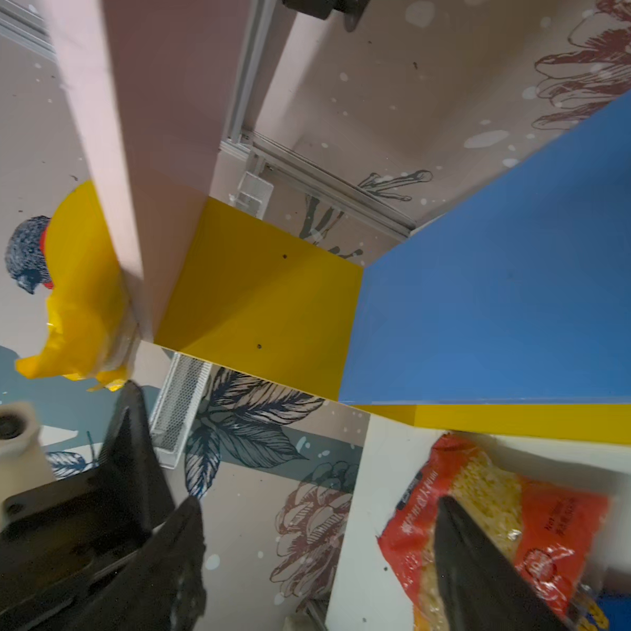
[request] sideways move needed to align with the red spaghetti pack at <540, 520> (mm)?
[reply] Right 181 millimeters.
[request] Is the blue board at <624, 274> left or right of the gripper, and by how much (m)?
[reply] Right 0.180 meters.
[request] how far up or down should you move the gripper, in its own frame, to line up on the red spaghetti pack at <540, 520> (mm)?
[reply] Down 186 millimeters.
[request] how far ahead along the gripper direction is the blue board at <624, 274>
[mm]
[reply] Approx. 136 millimeters.
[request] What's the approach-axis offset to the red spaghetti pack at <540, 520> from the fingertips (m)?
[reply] Approx. 0.129 meters.
